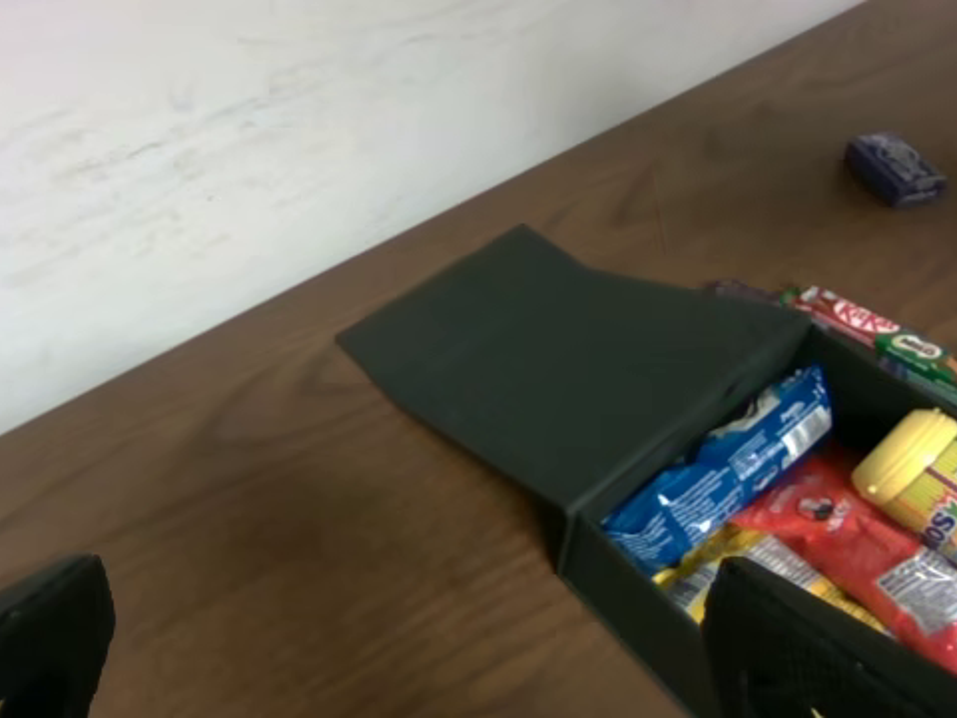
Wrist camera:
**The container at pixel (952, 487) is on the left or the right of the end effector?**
Right.

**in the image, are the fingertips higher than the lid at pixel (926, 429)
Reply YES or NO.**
NO.

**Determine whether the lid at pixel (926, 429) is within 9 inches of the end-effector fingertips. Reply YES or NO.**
NO.

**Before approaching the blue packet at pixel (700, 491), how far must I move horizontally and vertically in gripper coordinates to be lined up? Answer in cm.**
16.5 centimeters to the right; 14.9 centimeters down.

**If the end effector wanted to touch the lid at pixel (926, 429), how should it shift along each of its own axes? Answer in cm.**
26.7 centimeters to the right; 10.3 centimeters down; 20.6 centimeters forward.

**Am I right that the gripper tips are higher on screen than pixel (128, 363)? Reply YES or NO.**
NO.

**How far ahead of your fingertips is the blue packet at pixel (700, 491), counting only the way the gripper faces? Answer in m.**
0.216 meters.

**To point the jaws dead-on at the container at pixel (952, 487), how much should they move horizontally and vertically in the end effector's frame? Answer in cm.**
26.4 centimeters to the right; 11.8 centimeters down.

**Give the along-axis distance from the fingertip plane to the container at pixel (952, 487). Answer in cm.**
17.8 centimeters.

